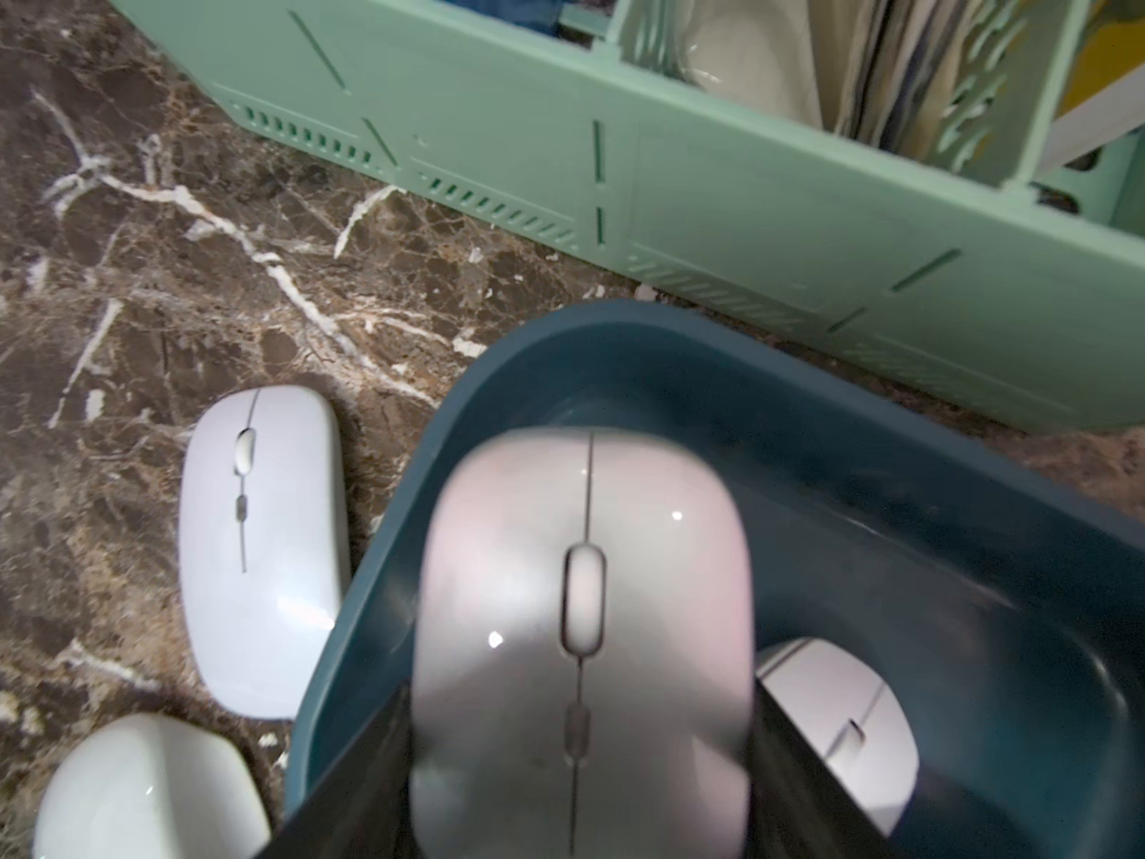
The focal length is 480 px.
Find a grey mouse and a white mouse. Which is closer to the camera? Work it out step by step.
Grey mouse: at (583, 705), depth ≈ 7.7 cm
White mouse: at (264, 511), depth ≈ 16.3 cm
Depths: 7.7 < 16.3
Closer to the camera: grey mouse
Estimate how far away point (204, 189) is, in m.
0.202
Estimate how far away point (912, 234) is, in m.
0.101
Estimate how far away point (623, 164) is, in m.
0.120
